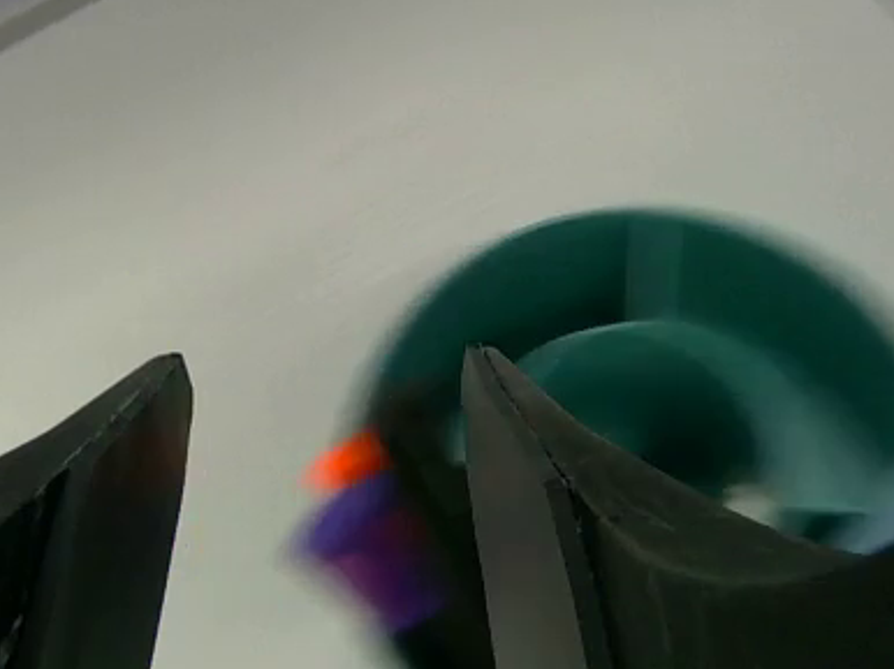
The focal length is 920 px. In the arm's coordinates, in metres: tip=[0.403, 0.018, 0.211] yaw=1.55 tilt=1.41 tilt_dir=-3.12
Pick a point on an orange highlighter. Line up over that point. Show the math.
Orange highlighter: pixel (346, 461)
Where the gripper would land: (414, 478)
Error right in the image ≈ -0.019 m
Error up in the image ≈ 0.009 m
Image right, in the arm's axes = (cos(yaw), sin(yaw)) = (cos(1.55), sin(1.55)) = (0.021, 1.000)
Image up, in the arm's axes = (-sin(yaw), cos(yaw)) = (-1.000, 0.021)
Move = error right · image right + error up · image up = -0.019 · (0.021, 1.000) + 0.009 · (-1.000, 0.021) = (-0.009, -0.019) m
New position = tip + move = (0.403, 0.018) + (-0.009, -0.019) = (0.394, -0.001) m
Distance to move = √((-0.009)² + (-0.019)²) = 0.021 m
Lined up already (within 0.02 m)? 0.021 ≥ 0.02, so no
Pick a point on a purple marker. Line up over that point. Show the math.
Purple marker: pixel (376, 549)
Where the gripper would land: (414, 478)
Error right in the image ≈ -0.011 m
Error up in the image ≈ -0.013 m
Image right, in the arm's axes = (cos(yaw), sin(yaw)) = (cos(1.55), sin(1.55)) = (0.021, 1.000)
Image up, in the arm's axes = (-sin(yaw), cos(yaw)) = (-1.000, 0.021)
Move = error right · image right + error up · image up = -0.011 · (0.021, 1.000) + (-0.013) · (-1.000, 0.021) = (0.013, -0.011) m
New position = tip + move = (0.403, 0.018) + (0.013, -0.011) = (0.416, 0.007) m
Distance to move = √(0.013² + (-0.011)²) = 0.017 m
Lined up already (within 0.02 m)? 0.017 < 0.02, so yes
